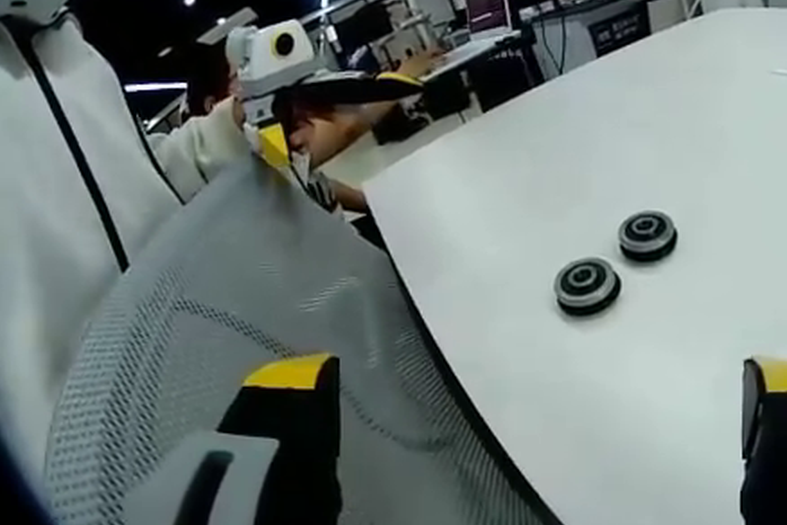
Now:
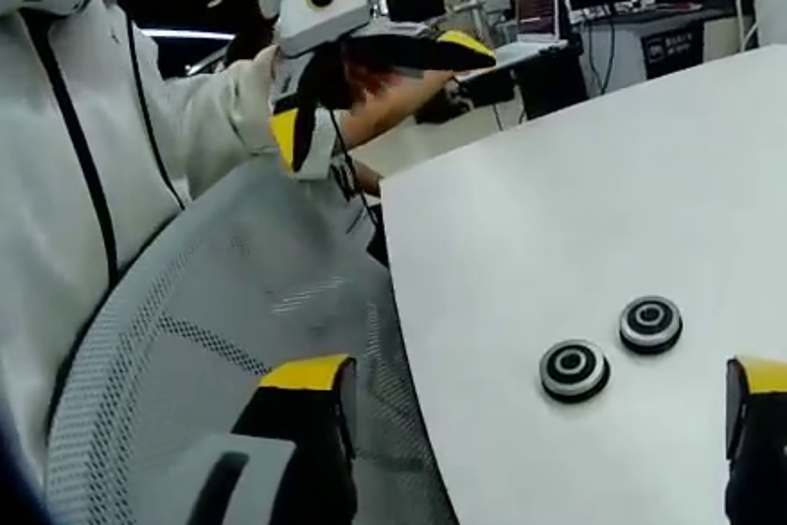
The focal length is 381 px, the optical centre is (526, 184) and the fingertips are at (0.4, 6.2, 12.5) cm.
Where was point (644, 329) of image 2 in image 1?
[641, 237]
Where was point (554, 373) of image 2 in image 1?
[568, 287]
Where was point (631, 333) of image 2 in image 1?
[630, 242]
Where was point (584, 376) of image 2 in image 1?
[596, 287]
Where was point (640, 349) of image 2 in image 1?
[640, 257]
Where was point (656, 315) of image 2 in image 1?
[651, 225]
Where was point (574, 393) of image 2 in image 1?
[589, 303]
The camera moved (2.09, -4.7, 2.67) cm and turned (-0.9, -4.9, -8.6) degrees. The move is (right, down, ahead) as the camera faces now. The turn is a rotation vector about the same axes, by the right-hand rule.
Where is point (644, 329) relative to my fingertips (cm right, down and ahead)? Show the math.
Match in image 1: (641, 237)
Lens distortion: too large to triangulate
Depth ≈ 22.6 cm
Right of the camera ≈ 7.7 cm
Down from the camera ≈ 9.4 cm
From the fingertips = (right, down, depth) - fingertips = (7.7, 9.4, 22.6) - (0.4, 6.2, 12.5) = (7.3, 3.2, 10.1) cm
Would closing now pinch that exact spot? no
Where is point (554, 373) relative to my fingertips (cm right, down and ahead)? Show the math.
Match in image 1: (568, 287)
Lens distortion: too large to triangulate
Depth ≈ 21.5 cm
Right of the camera ≈ 1.7 cm
Down from the camera ≈ 11.7 cm
From the fingertips = (right, down, depth) - fingertips = (1.7, 11.7, 21.5) - (0.4, 6.2, 12.5) = (1.3, 5.5, 9.0) cm
Would closing now pinch that exact spot? no
